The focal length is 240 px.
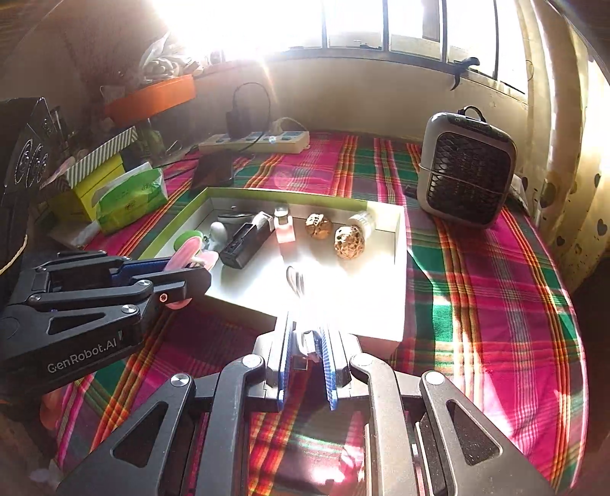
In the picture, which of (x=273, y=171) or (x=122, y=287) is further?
(x=273, y=171)

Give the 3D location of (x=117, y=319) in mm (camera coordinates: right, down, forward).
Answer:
(-69, 24, 64)

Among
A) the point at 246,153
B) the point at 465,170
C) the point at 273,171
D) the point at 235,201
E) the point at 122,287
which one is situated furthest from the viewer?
the point at 246,153

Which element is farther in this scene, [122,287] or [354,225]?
[354,225]

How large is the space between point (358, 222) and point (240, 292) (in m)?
0.129

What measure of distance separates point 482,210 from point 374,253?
0.151 metres

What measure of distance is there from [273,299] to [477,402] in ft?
0.639

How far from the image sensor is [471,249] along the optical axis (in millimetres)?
224

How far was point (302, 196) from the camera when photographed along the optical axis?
24.9 centimetres

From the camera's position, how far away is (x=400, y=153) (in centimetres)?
41.6

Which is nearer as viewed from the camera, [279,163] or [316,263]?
[316,263]

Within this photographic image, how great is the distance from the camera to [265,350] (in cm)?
8.7

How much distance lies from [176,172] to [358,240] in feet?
1.372

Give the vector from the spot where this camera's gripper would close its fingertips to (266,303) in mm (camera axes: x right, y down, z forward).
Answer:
(-33, 4, 67)

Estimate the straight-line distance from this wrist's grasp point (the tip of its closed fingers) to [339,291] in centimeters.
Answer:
7.6

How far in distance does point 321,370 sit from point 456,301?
0.135 meters

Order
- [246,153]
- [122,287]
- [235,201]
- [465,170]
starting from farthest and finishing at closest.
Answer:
[246,153], [235,201], [465,170], [122,287]

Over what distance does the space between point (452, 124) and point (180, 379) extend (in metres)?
0.293

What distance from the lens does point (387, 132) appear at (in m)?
0.485

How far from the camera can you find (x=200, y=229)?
27.3cm

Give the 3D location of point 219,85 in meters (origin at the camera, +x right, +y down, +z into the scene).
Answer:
(-0.230, -0.463, 0.484)

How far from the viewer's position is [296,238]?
0.248 metres

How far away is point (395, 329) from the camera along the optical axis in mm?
134

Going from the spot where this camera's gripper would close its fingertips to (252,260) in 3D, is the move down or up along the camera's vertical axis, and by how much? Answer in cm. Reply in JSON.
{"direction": "up", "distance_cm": 3.2}

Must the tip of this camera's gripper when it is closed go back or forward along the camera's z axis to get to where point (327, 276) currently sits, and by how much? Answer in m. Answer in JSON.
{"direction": "forward", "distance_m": 0.082}

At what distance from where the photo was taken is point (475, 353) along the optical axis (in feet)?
0.472

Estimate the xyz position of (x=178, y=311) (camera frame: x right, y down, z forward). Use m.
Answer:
(-0.117, 0.052, 0.194)
